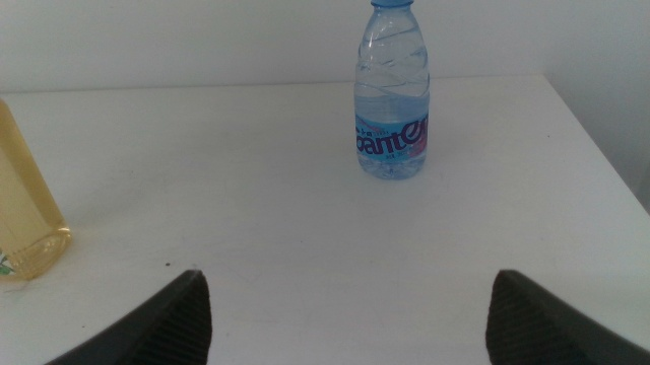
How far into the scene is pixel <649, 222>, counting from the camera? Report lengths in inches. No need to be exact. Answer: around 14in
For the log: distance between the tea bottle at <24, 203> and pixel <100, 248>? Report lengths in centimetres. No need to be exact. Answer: around 6cm
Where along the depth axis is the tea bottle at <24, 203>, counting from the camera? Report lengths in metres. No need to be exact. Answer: around 0.33m
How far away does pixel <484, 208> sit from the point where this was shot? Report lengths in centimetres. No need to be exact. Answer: around 38cm
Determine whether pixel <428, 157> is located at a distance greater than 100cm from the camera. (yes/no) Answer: no
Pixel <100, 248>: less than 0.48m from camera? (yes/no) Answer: yes
